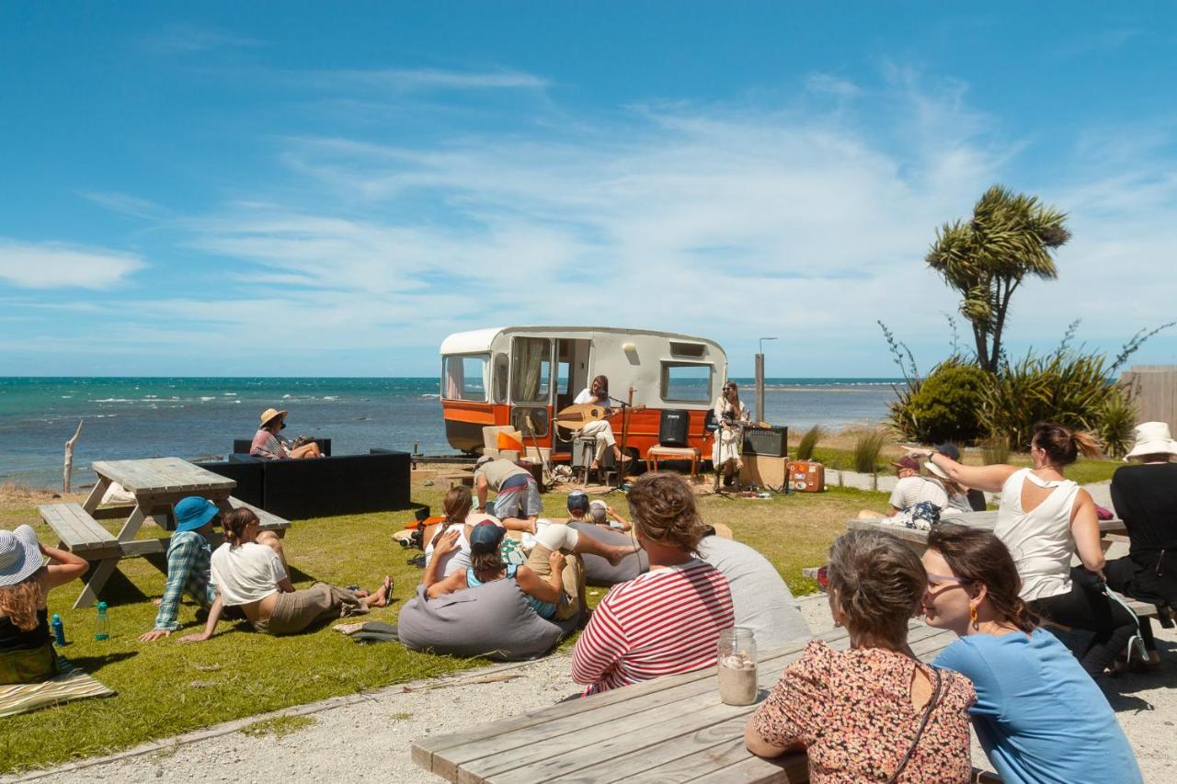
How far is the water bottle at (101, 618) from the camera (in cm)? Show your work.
Endpoints: (99, 601), (102, 640)
Actual size ≈ 24.2 cm
Apparent size = sqrt((102 - 99)^2 + (640 - 601)^2) = 39 px
Focal length ≈ 890 px
Distance from the camera = focal length * actual size / apparent size = 890 * 24.2 / 39 = 552.3 cm
